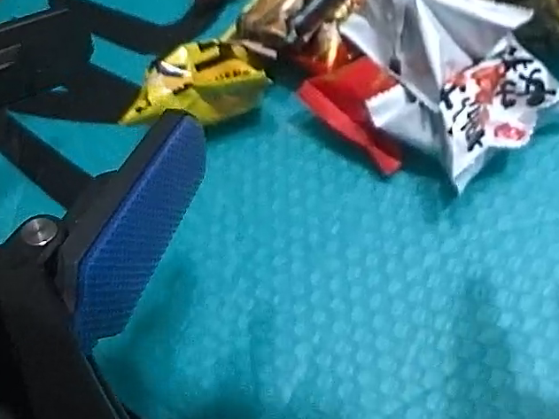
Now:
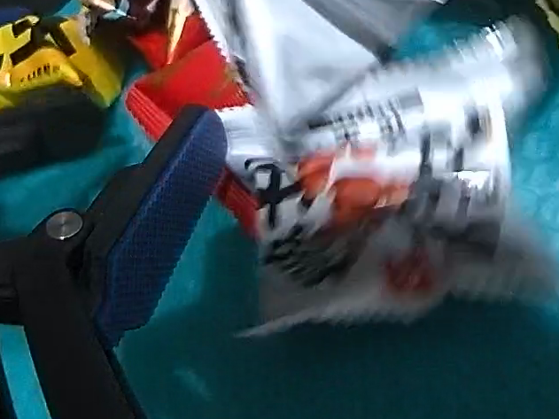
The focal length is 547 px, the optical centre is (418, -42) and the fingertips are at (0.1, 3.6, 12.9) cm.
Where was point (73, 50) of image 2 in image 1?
[250, 62]
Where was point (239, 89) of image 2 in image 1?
[393, 78]
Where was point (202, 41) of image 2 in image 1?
[357, 56]
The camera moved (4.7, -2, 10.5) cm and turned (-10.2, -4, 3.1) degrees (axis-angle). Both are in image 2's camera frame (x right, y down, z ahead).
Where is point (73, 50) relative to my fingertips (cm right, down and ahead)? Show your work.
Same point in image 1: (250, 62)
Lens distortion: too large to triangulate
Estimated depth: about 14.1 cm
Right of the camera: about -10.5 cm
Down from the camera: about 2.8 cm
Offset = (right, down, depth) - fingertips = (-10.5, 2.8, 14.1) - (0.1, 3.6, 12.9) = (-10.6, -0.8, 1.2) cm
Is that point where the fingertips would close? no
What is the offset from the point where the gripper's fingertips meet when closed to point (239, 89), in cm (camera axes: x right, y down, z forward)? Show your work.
Same point in image 1: (393, 78)
Lens distortion: large, but it has little effect on this depth
Without the rotation = (393, 78) rotated by (10.2, 4, -3.1) degrees = (435, -21)
Disparity in x = 435 - 239 = 196 px
Pixels from centre = 435 - 418 = 17 px
Depth = (focal length * move right - pixels from centre * move ahead) / disparity = (547 * 4.7 - 17 * 10.5) / 196 = (2570.9 - 178.5) / 196 = 2392.4 / 196 = 12.2 cm
Right of the camera: about -4.2 cm
Down from the camera: about 3.1 cm
Offset = (right, down, depth) - fingertips = (-4.2, 3.1, 12.2) - (0.1, 3.6, 12.9) = (-4.3, -0.5, -0.7) cm
Is that point where the fingertips would close? maybe
